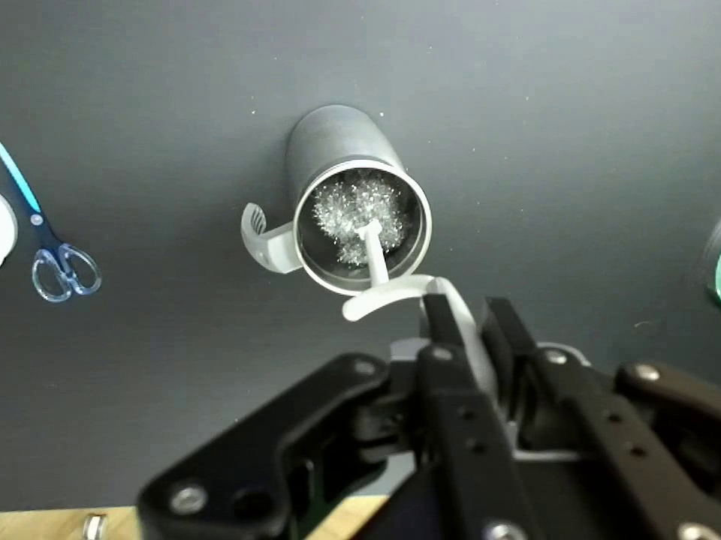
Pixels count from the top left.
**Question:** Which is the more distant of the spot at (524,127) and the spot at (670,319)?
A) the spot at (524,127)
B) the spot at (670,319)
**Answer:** B)

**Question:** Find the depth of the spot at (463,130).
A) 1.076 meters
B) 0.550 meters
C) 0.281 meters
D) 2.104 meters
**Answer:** B)

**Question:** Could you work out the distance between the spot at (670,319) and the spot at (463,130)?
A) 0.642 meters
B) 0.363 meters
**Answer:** B)

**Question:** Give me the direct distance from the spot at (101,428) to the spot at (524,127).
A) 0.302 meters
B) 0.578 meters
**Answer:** B)

